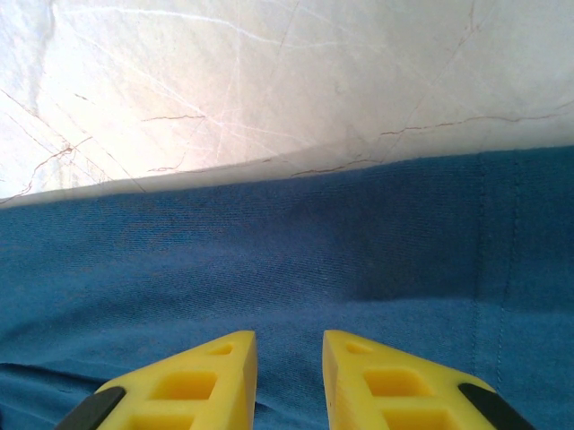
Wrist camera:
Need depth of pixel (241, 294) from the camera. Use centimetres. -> 12.5 centimetres, roughly.
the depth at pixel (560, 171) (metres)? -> Roughly 0.079 metres from the viewpoint.
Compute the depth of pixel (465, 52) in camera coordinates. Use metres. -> Its depth is about 0.076 metres.
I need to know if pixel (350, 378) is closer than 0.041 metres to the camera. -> No.
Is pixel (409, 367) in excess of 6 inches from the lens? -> No.
